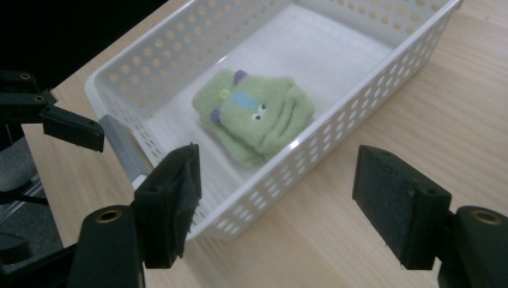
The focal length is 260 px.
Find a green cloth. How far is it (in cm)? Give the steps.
Position in the image: (254, 109)
Edges: (218, 139), (287, 78)
Apparent span = √((287 - 218)² + (139 - 78)²) = 92 px
Actual span ≈ 8.7 cm
Depth = focal length · actual span / apparent span = 260 · 8.7 / 92 = 24.6 cm
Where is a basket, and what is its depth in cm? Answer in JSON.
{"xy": [351, 46], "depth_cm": 29.4}
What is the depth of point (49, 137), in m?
0.362
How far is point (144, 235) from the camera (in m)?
0.067
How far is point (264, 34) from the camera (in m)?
0.341
